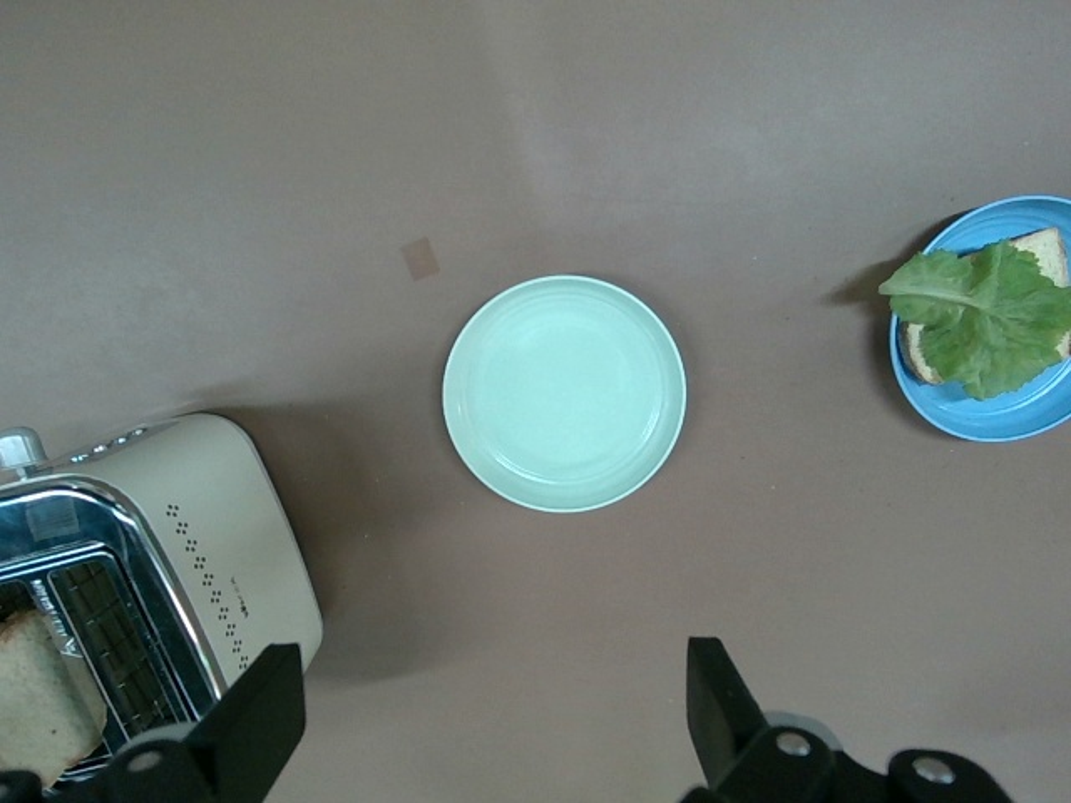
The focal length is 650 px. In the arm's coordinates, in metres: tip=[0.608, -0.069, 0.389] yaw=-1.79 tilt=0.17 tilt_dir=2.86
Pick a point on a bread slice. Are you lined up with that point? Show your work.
Bread slice: at (34, 711)
Where the gripper would land: (532, 366)
Error right in the image ≈ -0.310 m
Error up in the image ≈ -0.177 m
Image right, in the arm's axes = (cos(yaw), sin(yaw)) = (cos(-1.79), sin(-1.79)) = (-0.217, -0.976)
Image up, in the arm's axes = (-sin(yaw), cos(yaw)) = (0.976, -0.217)
Move = error right × image right + error up × image up = -0.310 × (-0.217, -0.976) + (-0.177) × (0.976, -0.217) = (-0.105, 0.341) m
Target = tip + move = (0.608, -0.069) + (-0.105, 0.341) = (0.503, 0.272) m
Distance to move = √((-0.105)² + 0.341²) = 0.357 m
Lined up (within 0.02 m)? 0.357 ≥ 0.02, so no
